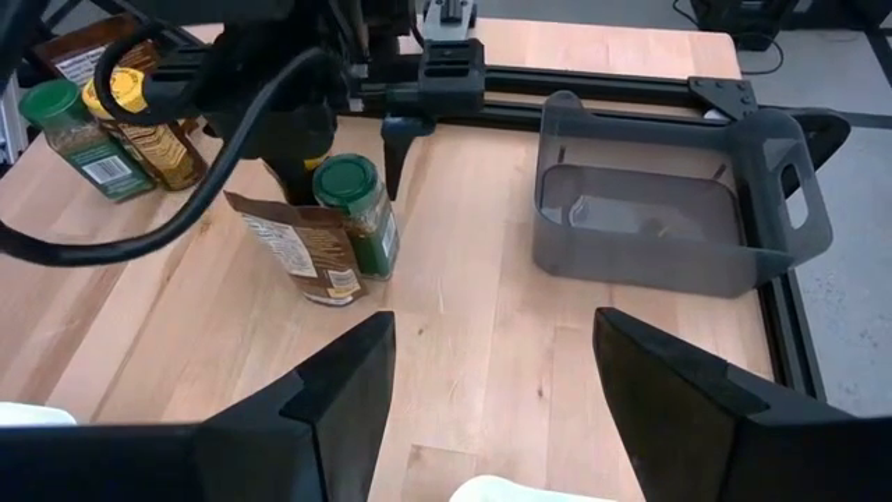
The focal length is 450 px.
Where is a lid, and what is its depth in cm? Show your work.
Location: (344, 179)
Edge pixels: (314, 180), (377, 180)
Apparent size = 377 - 314 = 63 px
Real size ≈ 4.2 cm
Depth = focal length · real size / apparent size = 450 · 4.2 / 63 = 30.0 cm
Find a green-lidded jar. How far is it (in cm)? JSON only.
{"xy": [50, 105], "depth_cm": 34.9}
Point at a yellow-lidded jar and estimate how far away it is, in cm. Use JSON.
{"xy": [169, 158], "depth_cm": 40.0}
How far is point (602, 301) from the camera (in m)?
0.366
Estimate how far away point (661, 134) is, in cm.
41.3
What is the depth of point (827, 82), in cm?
179.5
